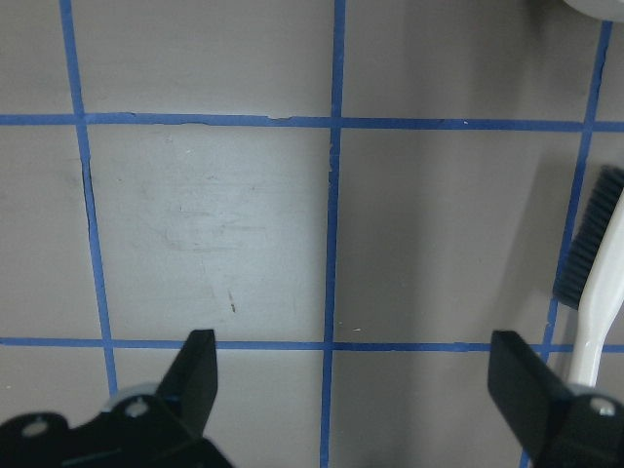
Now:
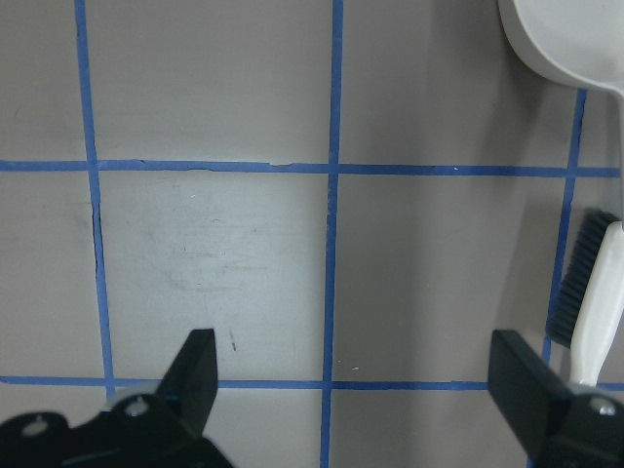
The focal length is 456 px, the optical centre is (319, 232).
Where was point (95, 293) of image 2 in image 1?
[88, 254]
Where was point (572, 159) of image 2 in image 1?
[590, 112]
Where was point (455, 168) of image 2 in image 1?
[465, 121]
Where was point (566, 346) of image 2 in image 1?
[574, 308]
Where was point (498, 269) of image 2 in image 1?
[507, 229]
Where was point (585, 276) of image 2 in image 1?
[598, 236]
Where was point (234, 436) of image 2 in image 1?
[235, 396]
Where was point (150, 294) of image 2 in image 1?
[146, 255]
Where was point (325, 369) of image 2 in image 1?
[326, 330]
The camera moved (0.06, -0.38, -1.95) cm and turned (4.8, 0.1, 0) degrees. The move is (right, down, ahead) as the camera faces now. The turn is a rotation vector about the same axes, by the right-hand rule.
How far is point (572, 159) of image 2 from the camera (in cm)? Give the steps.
In image 1: (590, 112)
Lens distortion: small
Without the rotation = (590, 112) rotated by (-4.8, -0.1, 0) degrees = (584, 152)
Disparity in x = 584 − 572 = 12 px
Pixels from centre = 584 − 319 = 265 px
Depth = (focal length × move right − pixels from centre × move ahead) / disparity = (456 × 0.06 − 265 × (-1.95)) / 12 = (27.36 − (-516.75)) / 12 = 544.11 / 12 = 45.3 cm
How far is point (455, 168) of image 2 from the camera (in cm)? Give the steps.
In image 1: (465, 121)
Lens distortion: small
Without the rotation = (465, 121) rotated by (-4.8, -0.1, 0) degrees = (462, 161)
Disparity in x = 462 − 455 = 7 px, too small to triangulate
Depth by eye ≈ 45.6 cm
